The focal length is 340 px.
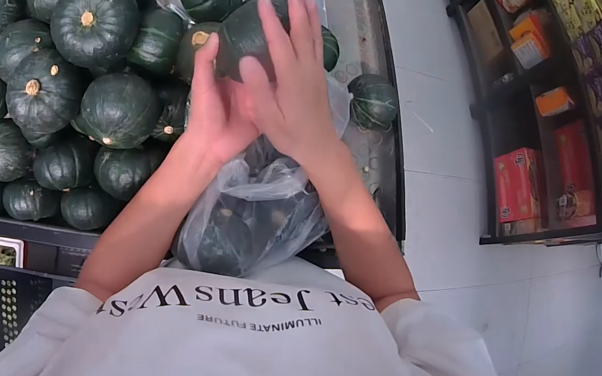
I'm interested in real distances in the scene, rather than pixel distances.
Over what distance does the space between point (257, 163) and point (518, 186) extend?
160.5 centimetres

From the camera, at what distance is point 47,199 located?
0.358 metres

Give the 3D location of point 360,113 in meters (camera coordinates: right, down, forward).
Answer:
(0.095, -0.115, 0.512)

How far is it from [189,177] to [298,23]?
7.12 inches

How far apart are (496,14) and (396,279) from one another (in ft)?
6.488

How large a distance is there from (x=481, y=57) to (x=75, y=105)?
213.6cm

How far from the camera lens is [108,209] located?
37.5 centimetres

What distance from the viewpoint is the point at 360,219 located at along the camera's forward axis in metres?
0.332

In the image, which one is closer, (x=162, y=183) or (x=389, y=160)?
(x=162, y=183)

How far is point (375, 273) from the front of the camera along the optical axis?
13.65 inches

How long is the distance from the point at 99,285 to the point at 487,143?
198.8cm

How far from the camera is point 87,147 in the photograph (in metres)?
0.348

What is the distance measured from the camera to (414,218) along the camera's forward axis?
1.731m

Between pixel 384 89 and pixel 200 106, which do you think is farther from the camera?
pixel 384 89

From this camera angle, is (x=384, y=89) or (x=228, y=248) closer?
(x=228, y=248)

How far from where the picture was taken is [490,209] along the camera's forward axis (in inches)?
68.49

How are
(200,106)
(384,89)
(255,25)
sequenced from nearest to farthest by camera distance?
(255,25)
(200,106)
(384,89)

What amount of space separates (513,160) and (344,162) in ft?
5.347

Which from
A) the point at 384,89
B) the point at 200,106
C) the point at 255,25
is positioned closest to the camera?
the point at 255,25

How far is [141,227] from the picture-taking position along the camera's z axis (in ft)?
1.015

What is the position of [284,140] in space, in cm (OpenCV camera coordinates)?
(-1.4, -4.1, 28.8)

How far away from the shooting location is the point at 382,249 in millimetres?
345

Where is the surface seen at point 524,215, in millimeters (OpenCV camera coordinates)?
(1173, 141, 1451)
